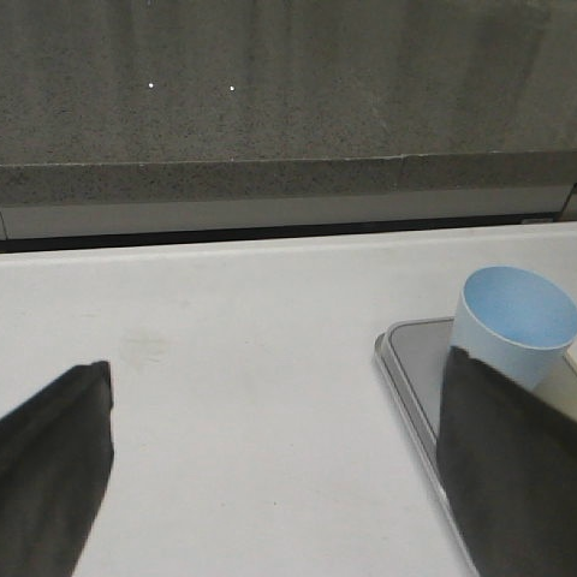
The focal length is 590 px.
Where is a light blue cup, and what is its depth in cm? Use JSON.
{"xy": [516, 323], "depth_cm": 41.3}
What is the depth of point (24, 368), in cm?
46.1
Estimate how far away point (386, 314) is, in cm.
53.6
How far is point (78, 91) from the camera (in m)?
0.61
